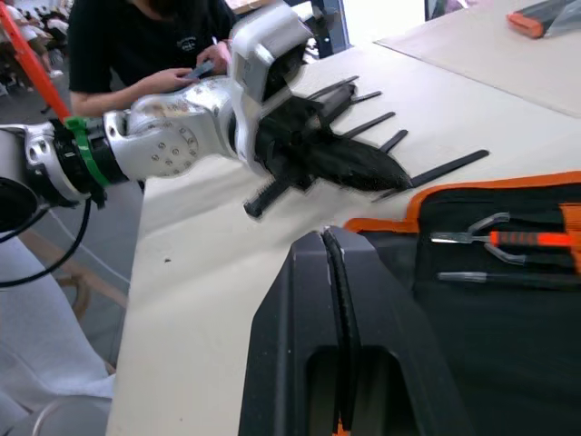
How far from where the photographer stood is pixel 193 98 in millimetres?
291

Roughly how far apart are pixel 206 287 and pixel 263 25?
0.178 metres

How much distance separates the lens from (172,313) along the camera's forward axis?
0.826 feet

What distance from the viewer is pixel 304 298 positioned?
66 mm

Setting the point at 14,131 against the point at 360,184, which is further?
the point at 14,131

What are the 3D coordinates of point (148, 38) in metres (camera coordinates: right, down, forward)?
(-0.367, -0.460, 0.912)

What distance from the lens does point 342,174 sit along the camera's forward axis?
23.2cm

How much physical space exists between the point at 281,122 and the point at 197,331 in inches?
5.82

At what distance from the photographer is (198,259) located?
0.962 feet

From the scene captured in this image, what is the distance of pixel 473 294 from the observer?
19.7cm

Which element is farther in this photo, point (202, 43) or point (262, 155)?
point (202, 43)

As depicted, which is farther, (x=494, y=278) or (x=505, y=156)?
(x=505, y=156)

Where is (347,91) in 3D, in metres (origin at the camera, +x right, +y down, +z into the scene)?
(0.044, -0.097, 0.274)

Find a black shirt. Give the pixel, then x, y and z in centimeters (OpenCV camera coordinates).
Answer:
(146, 46), at (-37.5, -44.3, 92.1)

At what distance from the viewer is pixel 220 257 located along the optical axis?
287 mm

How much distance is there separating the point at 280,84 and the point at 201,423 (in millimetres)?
197

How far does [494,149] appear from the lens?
0.975ft

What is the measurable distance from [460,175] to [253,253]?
17.5 centimetres
